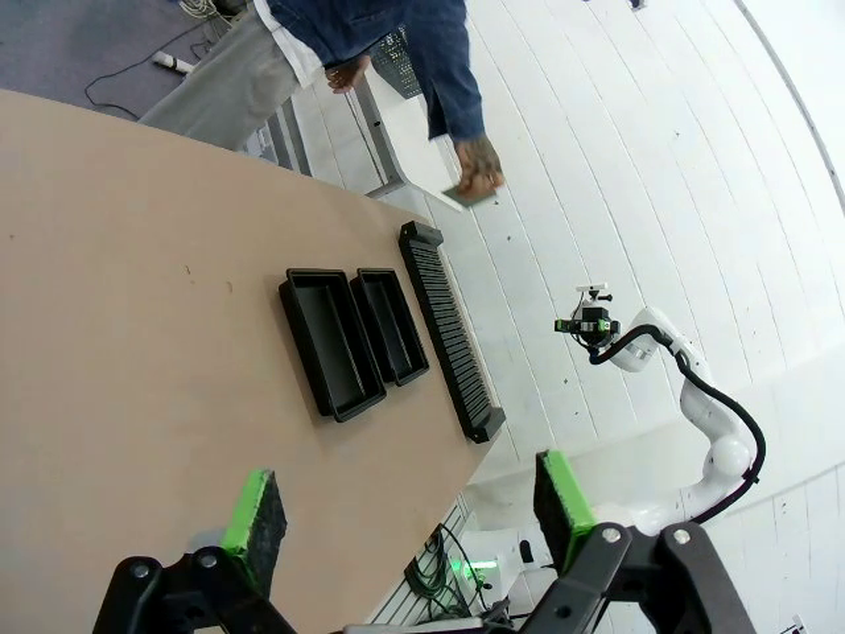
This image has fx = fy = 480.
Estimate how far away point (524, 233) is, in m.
2.10
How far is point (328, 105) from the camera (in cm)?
247.9
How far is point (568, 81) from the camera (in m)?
1.98
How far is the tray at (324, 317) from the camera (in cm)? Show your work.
Physical span ≈ 18.9 cm
Edge pixels: (307, 270), (357, 414)
Apparent span = √((357 − 307)² + (414 − 270)²) = 152 px
Distance from the camera = focal length × physical span ÷ apparent span = 480 × 18.9 ÷ 152 = 59.7 cm
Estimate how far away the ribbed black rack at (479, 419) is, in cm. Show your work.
Physical span ≈ 47.9 cm
Edge pixels: (413, 222), (489, 439)
Apparent span = √((489 − 413)² + (439 − 222)²) = 230 px
Distance from the camera = focal length × physical span ÷ apparent span = 480 × 47.9 ÷ 230 = 100.0 cm
